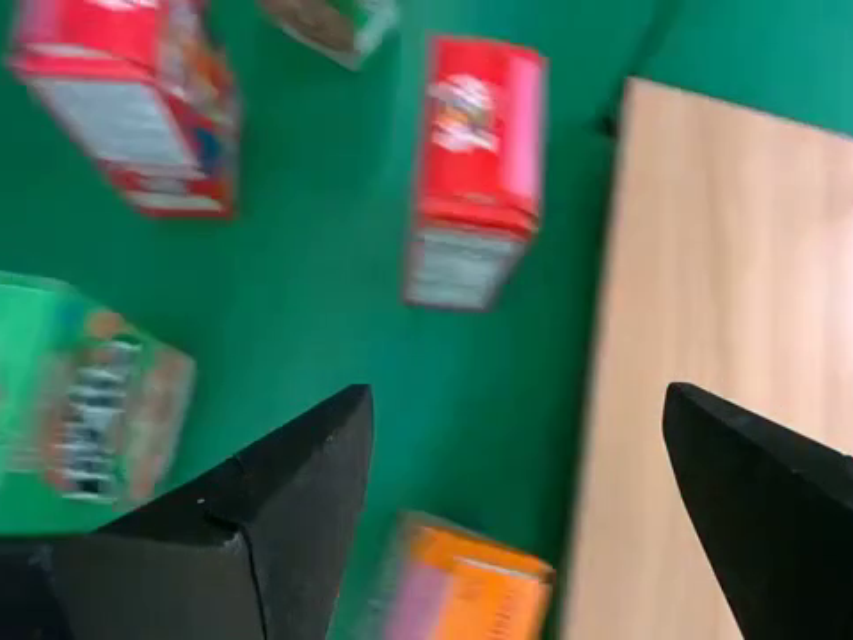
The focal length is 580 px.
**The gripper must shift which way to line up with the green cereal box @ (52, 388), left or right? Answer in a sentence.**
The green cereal box @ (52, 388) lies to the gripper's left.

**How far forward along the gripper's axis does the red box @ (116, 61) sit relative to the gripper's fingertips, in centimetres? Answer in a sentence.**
The forward distance from the fingertips along the tool axis to the red box @ (116, 61) is 11.1 centimetres.

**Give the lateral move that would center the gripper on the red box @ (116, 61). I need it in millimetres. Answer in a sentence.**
In the left-right direction, the red box @ (116, 61) is displaced from the claw by 130 millimetres to the left.

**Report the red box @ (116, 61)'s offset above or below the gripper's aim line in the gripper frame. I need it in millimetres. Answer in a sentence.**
For the arm to point straight at the red box @ (116, 61), its up/down shift in the gripper's own frame is 69 millimetres up.

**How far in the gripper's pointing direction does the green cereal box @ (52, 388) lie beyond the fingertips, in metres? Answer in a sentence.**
The forward distance from the fingertips along the tool axis to the green cereal box @ (52, 388) is 0.055 metres.

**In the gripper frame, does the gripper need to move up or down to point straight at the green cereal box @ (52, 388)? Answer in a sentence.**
For pointing at the green cereal box @ (52, 388), the required vertical shift in the gripper's frame is down.

